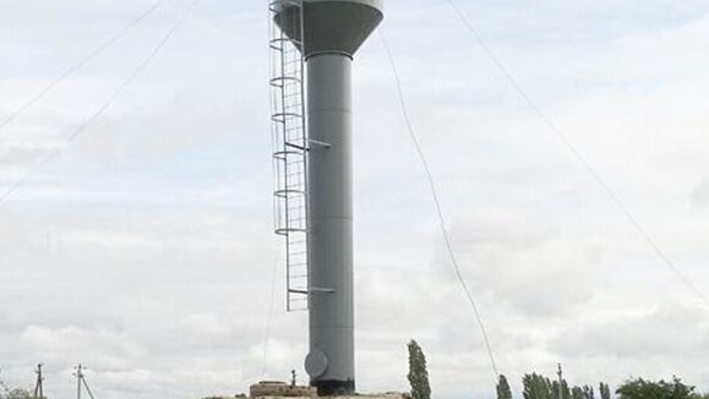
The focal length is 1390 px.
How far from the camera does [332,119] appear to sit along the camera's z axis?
1395 inches

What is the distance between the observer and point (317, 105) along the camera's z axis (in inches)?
1397

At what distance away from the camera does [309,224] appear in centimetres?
3530

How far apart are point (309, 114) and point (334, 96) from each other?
0.81 meters

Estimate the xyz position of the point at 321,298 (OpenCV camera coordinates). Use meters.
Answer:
(-0.84, 2.50, 35.28)

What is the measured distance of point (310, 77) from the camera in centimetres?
3588

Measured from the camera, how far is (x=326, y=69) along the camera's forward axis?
3588 cm

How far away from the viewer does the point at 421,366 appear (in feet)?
237

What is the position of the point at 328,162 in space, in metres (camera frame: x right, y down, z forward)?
(-0.66, -0.95, 35.24)

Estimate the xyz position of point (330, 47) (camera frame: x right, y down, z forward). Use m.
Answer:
(-0.64, -3.94, 35.98)

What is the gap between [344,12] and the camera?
3550 centimetres

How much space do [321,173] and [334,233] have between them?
1.56m

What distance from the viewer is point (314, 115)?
3545 centimetres

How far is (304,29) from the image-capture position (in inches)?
1408
